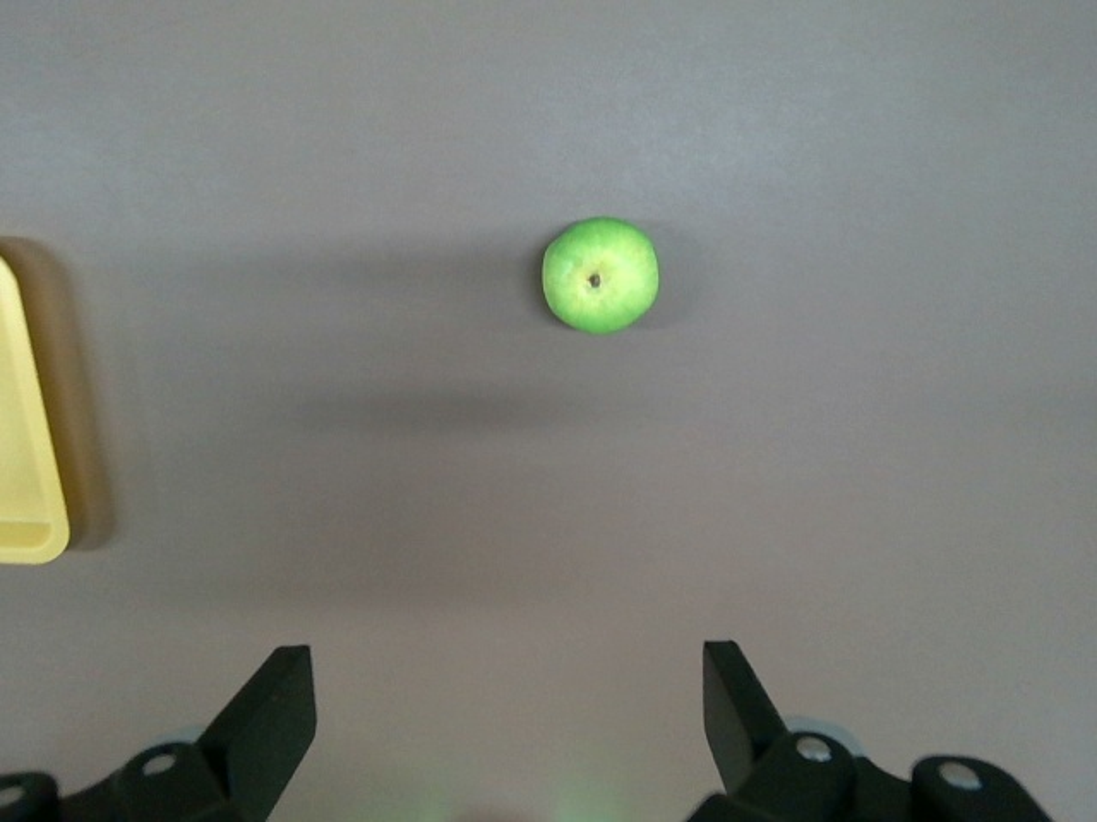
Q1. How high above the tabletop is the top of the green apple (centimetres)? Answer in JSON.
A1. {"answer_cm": 6.5}

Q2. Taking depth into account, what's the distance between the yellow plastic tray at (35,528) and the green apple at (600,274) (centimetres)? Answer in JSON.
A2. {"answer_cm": 52.0}

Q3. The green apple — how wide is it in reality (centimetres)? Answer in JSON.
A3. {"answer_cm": 7.4}

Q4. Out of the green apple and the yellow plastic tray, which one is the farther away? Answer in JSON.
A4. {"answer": "yellow plastic tray"}

